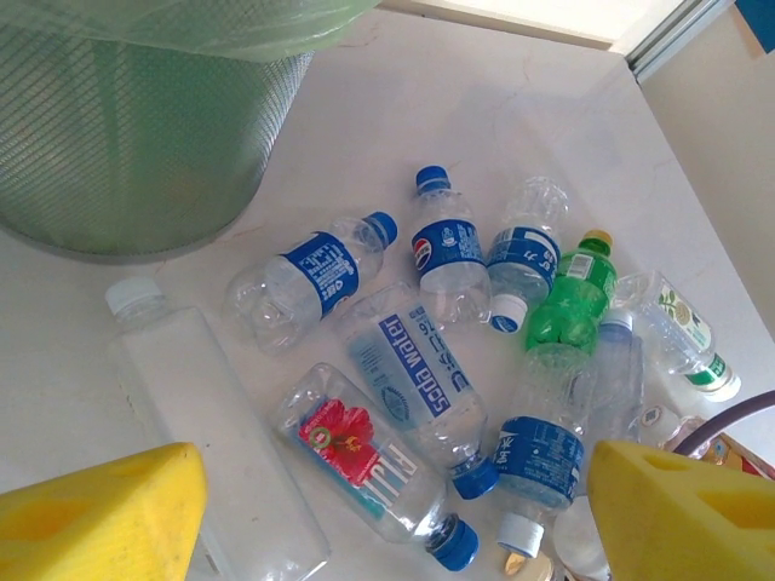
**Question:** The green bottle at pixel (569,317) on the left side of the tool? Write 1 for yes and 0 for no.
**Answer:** 0

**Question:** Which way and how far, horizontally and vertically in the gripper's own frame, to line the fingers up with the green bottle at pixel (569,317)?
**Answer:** right: 154 mm, down: 129 mm

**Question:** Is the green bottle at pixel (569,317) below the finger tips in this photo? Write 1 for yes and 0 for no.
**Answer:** 0

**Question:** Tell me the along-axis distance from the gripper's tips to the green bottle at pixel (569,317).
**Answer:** 295 mm

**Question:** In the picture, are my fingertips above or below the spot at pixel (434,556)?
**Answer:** above

